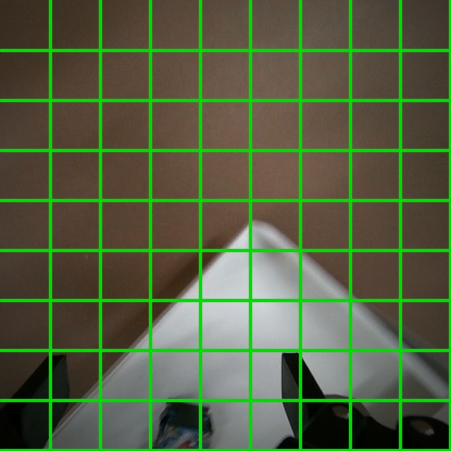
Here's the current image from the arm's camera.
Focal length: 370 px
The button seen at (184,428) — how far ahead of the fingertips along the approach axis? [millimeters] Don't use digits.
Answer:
Ninety-two millimetres
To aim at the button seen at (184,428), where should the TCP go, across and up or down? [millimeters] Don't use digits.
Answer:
One millimetre right, then one hundred one millimetres down
